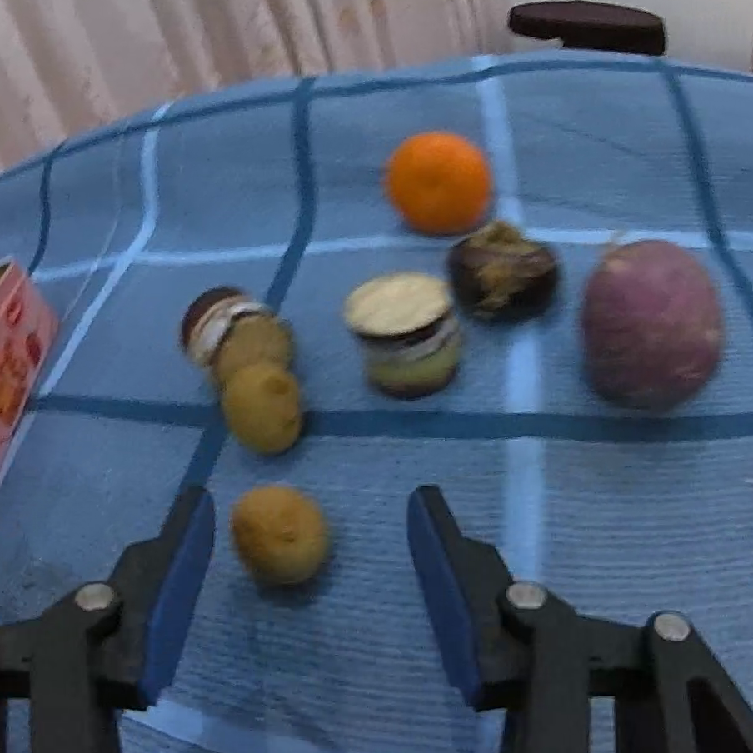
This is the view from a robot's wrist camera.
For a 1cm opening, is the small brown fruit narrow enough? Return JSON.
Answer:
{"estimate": false}
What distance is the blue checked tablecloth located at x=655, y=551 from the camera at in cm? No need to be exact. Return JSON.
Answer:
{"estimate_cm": 11}
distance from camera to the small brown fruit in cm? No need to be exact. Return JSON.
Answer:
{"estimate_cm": 12}
